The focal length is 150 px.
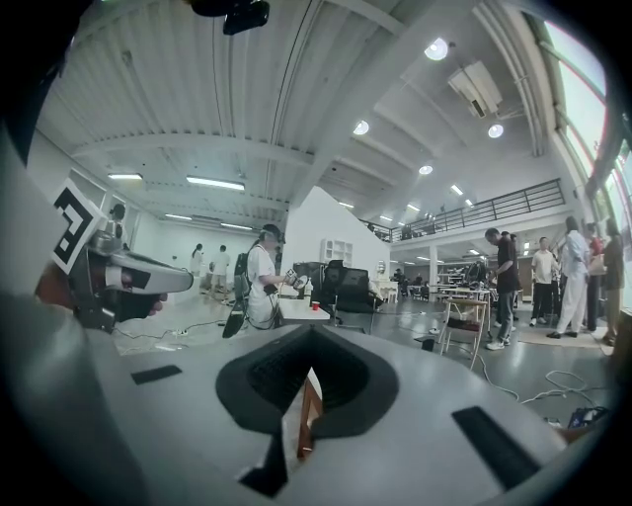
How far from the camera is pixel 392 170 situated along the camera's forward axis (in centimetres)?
608.8

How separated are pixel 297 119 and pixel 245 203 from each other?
2714 mm

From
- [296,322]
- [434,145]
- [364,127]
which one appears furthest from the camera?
[434,145]

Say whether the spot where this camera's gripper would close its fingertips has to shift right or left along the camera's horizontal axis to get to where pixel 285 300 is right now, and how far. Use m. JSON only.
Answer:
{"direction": "left", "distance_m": 0.356}

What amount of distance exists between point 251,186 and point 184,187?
201.1 centimetres

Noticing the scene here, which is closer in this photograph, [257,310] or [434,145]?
[257,310]

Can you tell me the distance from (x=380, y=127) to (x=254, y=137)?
4.762 metres

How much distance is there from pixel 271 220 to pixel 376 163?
17.193 feet

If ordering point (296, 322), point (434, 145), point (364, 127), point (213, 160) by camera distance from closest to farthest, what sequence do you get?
point (296, 322), point (213, 160), point (364, 127), point (434, 145)

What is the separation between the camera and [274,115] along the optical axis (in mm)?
1426

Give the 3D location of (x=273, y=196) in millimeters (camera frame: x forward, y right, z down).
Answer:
(3526, -1078, -1388)

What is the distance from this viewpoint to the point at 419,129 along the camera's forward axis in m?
3.684

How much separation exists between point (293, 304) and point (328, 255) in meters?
2.723

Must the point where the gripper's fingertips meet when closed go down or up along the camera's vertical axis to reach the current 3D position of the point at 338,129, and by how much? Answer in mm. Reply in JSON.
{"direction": "up", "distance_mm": 1391}

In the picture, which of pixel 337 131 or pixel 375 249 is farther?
pixel 375 249

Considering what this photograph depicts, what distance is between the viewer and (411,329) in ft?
7.020

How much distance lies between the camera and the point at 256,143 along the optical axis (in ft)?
5.983

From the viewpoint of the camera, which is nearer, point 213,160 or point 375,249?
point 213,160

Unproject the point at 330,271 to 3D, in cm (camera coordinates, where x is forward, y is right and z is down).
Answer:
(292.1, 27.1, 37.8)

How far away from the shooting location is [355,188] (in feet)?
24.998

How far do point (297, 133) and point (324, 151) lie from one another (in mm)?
473

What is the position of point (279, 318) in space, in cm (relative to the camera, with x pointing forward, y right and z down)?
(127.8, -33.1, 60.5)

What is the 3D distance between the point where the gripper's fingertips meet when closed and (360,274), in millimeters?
2385

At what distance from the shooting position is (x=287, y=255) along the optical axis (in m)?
3.503

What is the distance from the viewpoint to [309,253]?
4030 millimetres

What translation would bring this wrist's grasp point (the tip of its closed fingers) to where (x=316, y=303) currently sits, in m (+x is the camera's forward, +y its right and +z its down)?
(1.318, 0.007, 0.455)

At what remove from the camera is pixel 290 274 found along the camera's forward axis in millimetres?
1359
